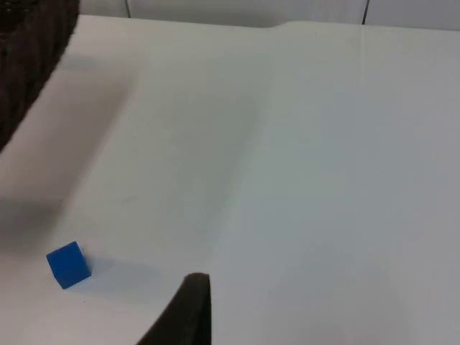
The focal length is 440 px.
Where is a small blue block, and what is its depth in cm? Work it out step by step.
Pixel: (67, 264)
Edge pixels: (59, 248), (77, 282)
Size in pixels = sqrt((77 - 59)^2 + (282 - 248)^2) = 38 px
Real size ≈ 3.8 cm
Depth = focal length * real size / size in pixels = 440 * 3.8 / 38 = 44.0 cm
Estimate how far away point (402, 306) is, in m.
0.404
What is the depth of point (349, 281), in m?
0.421
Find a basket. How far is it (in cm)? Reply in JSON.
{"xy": [23, 60], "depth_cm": 32.6}
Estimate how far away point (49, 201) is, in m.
0.492
